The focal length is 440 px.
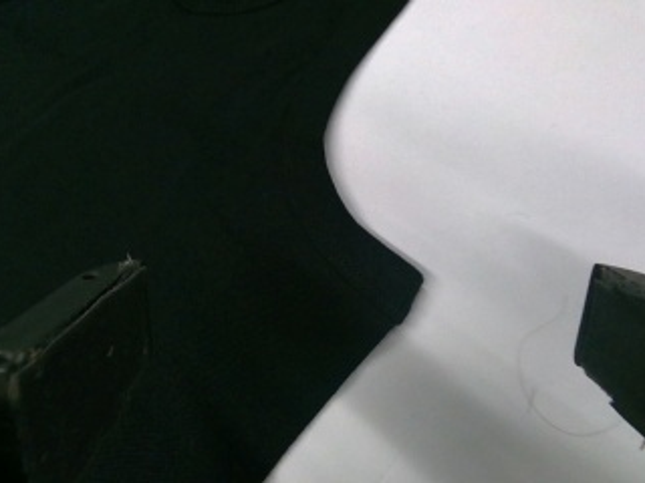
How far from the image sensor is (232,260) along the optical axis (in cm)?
15.5

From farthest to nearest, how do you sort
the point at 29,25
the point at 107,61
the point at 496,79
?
the point at 29,25 > the point at 107,61 > the point at 496,79

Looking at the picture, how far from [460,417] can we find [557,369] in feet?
0.101

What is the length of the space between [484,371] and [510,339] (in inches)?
0.50

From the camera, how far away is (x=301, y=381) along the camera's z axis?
0.135 meters

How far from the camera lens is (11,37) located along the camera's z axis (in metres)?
0.241

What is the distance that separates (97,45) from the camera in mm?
223

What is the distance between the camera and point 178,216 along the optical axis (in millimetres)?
167

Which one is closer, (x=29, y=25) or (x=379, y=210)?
(x=379, y=210)

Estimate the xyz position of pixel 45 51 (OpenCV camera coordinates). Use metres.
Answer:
(-0.147, -0.101, 0.230)

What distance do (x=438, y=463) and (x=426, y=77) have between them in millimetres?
140

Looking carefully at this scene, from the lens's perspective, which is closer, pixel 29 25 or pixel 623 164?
pixel 623 164

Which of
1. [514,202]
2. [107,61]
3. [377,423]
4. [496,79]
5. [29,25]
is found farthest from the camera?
[29,25]

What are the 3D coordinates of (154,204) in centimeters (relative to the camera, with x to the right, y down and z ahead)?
(-6.6, -1.5, 17.2)

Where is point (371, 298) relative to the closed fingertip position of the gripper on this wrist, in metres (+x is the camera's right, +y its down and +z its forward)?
(0.008, 0.012, 0.028)

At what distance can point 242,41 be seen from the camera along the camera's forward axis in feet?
0.664

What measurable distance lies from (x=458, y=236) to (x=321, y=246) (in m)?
0.046

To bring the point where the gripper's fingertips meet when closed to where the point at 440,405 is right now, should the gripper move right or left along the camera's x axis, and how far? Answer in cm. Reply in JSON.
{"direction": "right", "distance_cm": 2.6}

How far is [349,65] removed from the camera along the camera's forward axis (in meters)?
0.184

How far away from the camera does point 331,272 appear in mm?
146

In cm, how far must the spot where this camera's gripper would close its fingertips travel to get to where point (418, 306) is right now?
3.8

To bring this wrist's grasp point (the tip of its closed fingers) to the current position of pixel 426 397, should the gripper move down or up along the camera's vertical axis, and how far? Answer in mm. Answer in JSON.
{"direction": "down", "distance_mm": 39}

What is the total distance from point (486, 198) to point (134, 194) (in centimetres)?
13.5

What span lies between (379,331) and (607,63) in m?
0.133

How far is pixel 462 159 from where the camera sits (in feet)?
0.520

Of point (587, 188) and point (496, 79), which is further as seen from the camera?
point (496, 79)

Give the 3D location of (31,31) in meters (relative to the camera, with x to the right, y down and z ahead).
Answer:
(-0.162, -0.117, 0.240)
